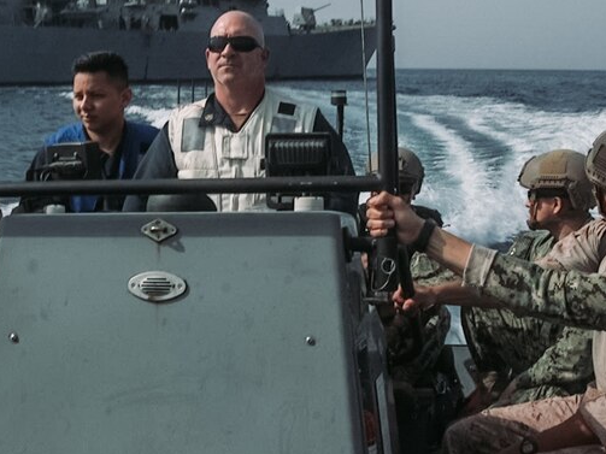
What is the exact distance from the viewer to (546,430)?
3424mm

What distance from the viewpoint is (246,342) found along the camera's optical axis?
2.44 metres

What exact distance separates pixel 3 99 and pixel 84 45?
7.95 metres

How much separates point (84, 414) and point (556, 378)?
189cm

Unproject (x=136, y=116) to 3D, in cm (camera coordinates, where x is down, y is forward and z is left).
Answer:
(-242, 2516, 362)

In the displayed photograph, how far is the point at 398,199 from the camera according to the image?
2443 millimetres

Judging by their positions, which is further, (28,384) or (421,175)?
(421,175)

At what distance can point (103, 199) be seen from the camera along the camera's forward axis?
3.52 m

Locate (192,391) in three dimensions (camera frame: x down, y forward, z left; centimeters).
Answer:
(34, 243, 23)

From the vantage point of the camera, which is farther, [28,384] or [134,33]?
[134,33]

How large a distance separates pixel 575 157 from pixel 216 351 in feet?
8.85

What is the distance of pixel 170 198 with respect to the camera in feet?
10.0

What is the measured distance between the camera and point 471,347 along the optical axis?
191 inches

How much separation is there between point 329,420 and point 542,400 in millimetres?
1480

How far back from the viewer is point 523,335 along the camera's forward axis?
4.36 m

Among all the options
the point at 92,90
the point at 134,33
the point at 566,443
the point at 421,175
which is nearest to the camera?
the point at 566,443

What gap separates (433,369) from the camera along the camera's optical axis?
502 cm

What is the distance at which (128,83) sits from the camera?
471cm

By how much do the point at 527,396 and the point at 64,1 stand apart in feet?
153

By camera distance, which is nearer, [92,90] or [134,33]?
[92,90]

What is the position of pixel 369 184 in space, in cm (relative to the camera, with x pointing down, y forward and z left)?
(-9, 242, -14)

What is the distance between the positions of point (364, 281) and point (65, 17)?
47562mm

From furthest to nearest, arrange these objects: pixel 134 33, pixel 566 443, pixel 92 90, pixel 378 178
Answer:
1. pixel 134 33
2. pixel 92 90
3. pixel 566 443
4. pixel 378 178
